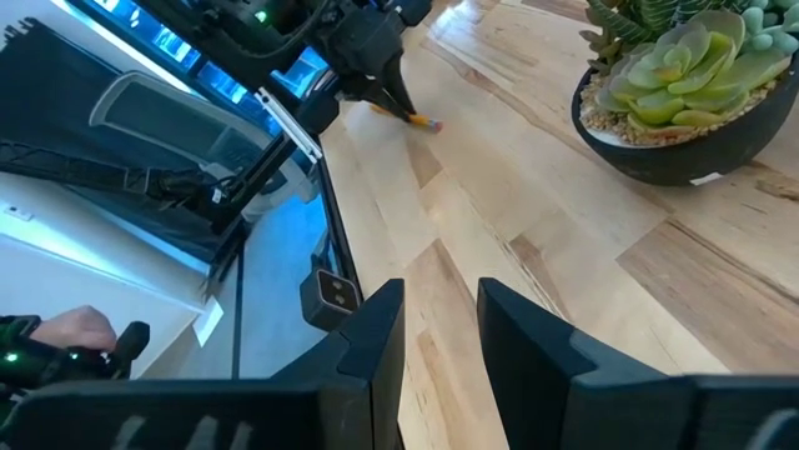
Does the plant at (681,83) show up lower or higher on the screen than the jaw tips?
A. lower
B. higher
B
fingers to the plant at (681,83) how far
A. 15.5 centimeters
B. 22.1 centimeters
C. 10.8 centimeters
A
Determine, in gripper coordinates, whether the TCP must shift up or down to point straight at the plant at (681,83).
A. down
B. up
B
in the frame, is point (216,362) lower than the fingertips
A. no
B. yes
B
